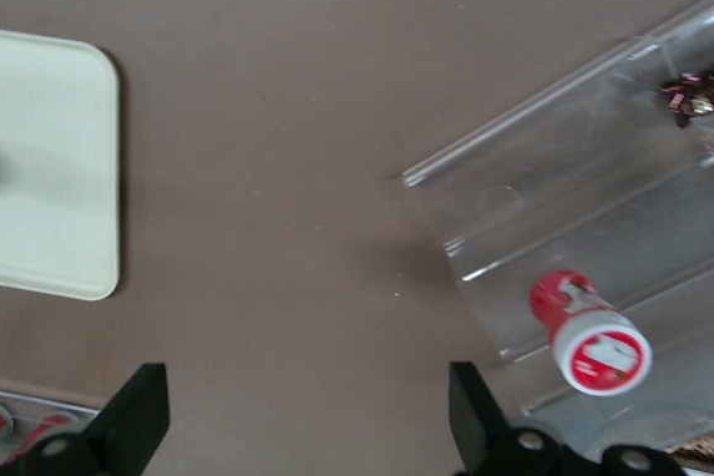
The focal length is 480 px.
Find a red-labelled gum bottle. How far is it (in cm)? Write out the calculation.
Pixel: (587, 332)
Edges: (556, 365), (613, 307)
Apparent size = √((613 - 556)² + (365 - 307)²) = 81 px
Real size ≈ 5.3 cm
Depth = focal length · real size / apparent size = 480 · 5.3 / 81 = 31.4 cm
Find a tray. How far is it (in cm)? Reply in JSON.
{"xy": [49, 213], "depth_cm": 49.7}
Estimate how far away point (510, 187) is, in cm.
44.8
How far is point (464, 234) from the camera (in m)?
0.47
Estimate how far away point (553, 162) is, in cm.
43.8
